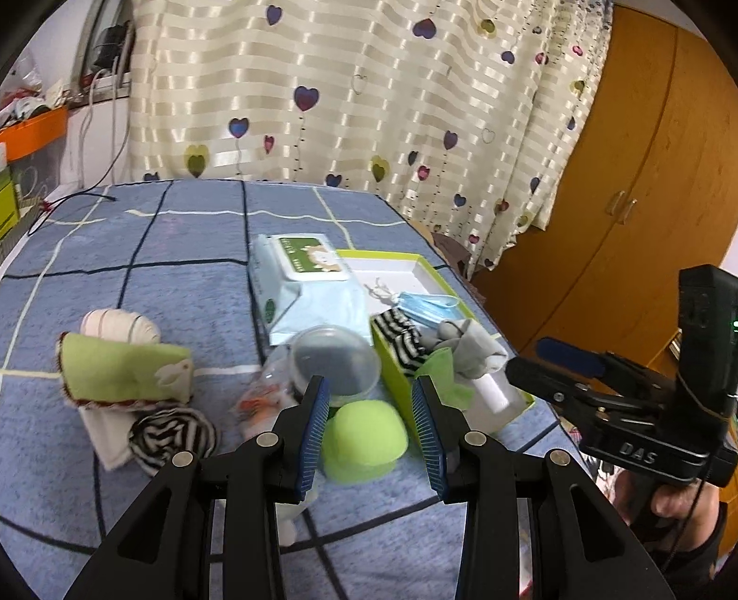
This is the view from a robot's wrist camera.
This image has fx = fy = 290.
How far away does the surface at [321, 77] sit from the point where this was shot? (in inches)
20.3 inches

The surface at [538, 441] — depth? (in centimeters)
27.6 centimeters

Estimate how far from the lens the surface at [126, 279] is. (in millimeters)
257 millimeters

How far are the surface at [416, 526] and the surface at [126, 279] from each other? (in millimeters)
398 millimeters

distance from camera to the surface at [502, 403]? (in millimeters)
309 millimeters

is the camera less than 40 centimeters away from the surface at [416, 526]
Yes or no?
yes

